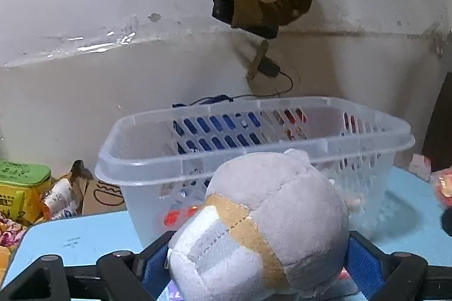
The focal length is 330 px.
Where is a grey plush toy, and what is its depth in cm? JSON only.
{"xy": [267, 234], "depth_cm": 11.7}
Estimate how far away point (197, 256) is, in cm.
11.6
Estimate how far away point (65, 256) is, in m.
0.32
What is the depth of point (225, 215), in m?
0.12
